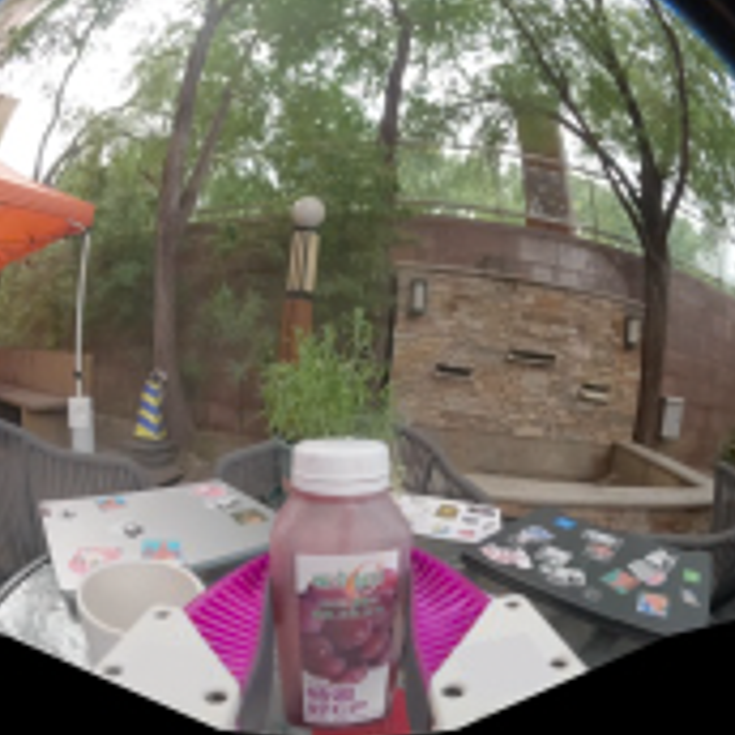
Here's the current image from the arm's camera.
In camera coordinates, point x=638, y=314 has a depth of 2770 millimeters.
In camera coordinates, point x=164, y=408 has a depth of 2638 millimeters.
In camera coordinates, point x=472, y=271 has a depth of 2861 millimeters.
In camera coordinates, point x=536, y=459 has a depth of 2919 millimeters.
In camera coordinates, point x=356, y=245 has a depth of 2559 millimeters.
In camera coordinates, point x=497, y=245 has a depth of 2820 millimeters.
